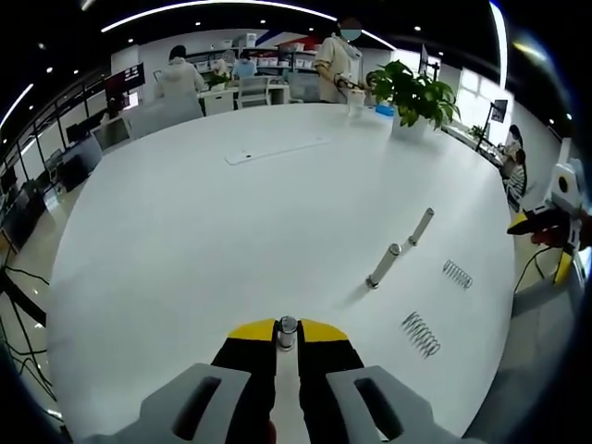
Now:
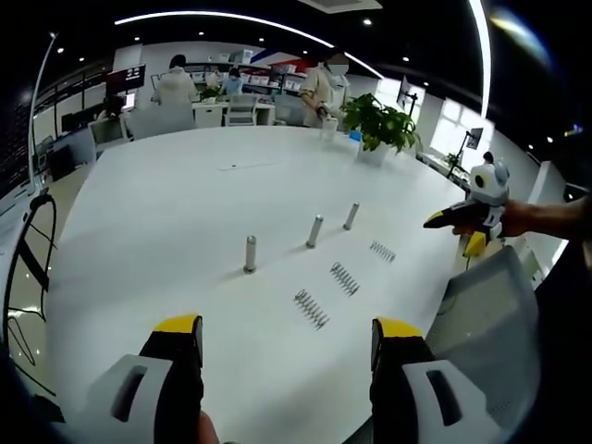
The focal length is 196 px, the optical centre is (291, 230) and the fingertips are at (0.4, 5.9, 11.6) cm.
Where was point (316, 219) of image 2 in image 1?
[389, 252]
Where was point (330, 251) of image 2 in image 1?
[399, 287]
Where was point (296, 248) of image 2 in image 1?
[355, 290]
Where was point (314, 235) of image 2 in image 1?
[383, 270]
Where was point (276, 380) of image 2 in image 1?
out of view
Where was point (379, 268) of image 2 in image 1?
[457, 305]
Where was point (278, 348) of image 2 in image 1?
out of view
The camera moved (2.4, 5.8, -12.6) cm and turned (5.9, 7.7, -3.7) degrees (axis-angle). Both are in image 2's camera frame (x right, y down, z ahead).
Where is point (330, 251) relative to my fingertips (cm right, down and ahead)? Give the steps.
Match in image 1: (399, 287)
Lens distortion: too large to triangulate
Estimated depth ≈ 32.3 cm
Right of the camera ≈ 6.6 cm
Down from the camera ≈ 3.4 cm
From the fingertips = (right, down, depth) - fingertips = (6.6, 3.4, 32.3) - (0.4, 5.9, 11.6) = (6.2, -2.5, 20.7) cm
Between the fingers? no
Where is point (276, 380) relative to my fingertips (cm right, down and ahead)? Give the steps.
Match in image 1: out of view, so can't triangulate
Estimated depth ≈ 15.5 cm
Right of the camera ≈ -1.6 cm
Down from the camera ≈ 15.1 cm
From the fingertips = (right, down, depth) - fingertips = (-1.6, 15.1, 15.5) - (0.4, 5.9, 11.6) = (-2.0, 9.2, 3.9) cm
Between the fingers? no
